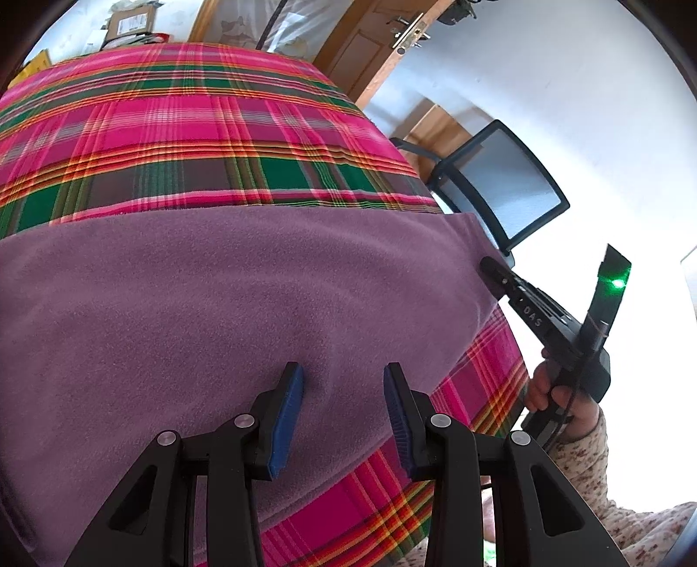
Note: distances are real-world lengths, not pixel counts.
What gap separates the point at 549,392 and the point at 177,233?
12.13 inches

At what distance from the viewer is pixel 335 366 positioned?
5.22 inches

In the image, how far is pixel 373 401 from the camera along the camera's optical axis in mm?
135

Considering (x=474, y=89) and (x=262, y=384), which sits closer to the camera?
(x=262, y=384)

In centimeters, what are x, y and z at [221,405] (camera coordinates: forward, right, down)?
(9.9, -5.4, 4.5)

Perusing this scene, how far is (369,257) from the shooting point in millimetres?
176

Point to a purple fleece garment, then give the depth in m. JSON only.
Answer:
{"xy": [227, 305], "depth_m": 0.119}

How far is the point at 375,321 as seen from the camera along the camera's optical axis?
0.159 metres

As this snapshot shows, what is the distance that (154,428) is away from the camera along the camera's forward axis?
7.9cm

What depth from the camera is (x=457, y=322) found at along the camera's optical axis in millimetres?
198

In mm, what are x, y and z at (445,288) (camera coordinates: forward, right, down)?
(206, 78, -8)

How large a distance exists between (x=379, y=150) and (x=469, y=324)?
9.60 inches

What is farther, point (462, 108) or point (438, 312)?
point (462, 108)

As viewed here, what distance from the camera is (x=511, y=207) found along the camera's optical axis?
2.675 feet

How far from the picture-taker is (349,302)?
0.506 feet

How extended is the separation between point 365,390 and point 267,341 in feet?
0.185

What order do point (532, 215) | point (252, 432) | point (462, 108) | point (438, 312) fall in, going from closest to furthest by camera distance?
1. point (252, 432)
2. point (438, 312)
3. point (532, 215)
4. point (462, 108)

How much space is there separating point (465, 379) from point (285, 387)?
156mm
